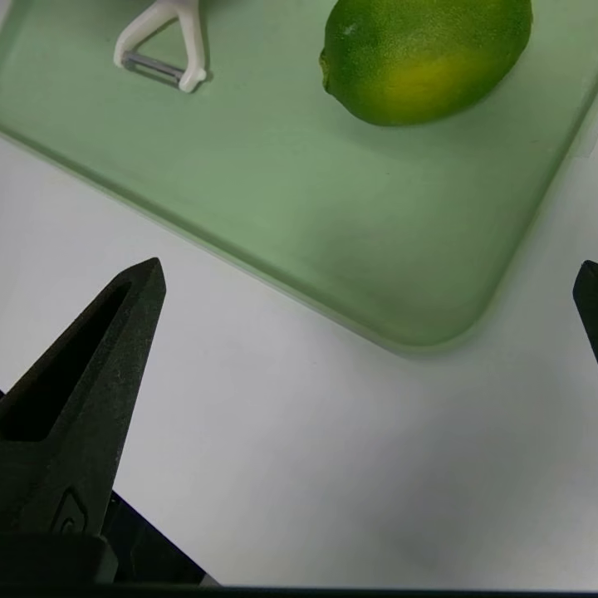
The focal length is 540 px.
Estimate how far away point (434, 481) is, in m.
0.23
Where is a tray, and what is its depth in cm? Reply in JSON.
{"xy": [370, 214], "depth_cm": 25.9}
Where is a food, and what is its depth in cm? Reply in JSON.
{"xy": [418, 55], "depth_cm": 20.1}
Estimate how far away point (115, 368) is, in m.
0.10
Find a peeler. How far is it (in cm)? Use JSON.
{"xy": [185, 77], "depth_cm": 30.8}
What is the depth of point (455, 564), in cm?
22.4
